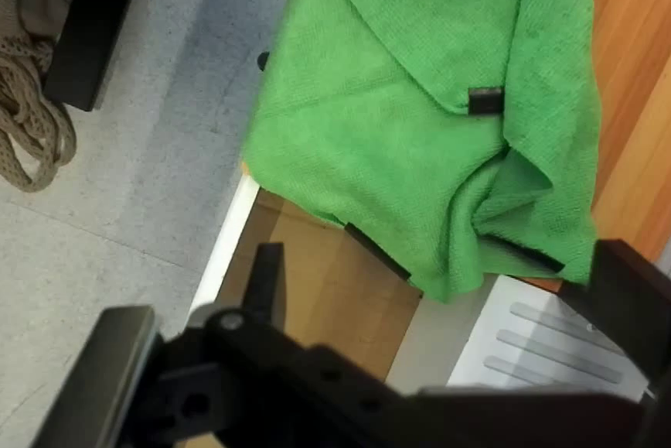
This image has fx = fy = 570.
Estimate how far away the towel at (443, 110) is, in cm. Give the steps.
Physical size ≈ 17.7 cm
Opposite edges: (256, 102), (599, 117)
Size in pixels = √((599 - 256)² + (117 - 102)²) = 343 px
Distance from the camera = focal length · physical size / size in pixels = 570 · 17.7 / 343 = 29.4 cm
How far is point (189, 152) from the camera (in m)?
0.850
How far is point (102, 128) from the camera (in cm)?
83.8
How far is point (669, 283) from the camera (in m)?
0.133
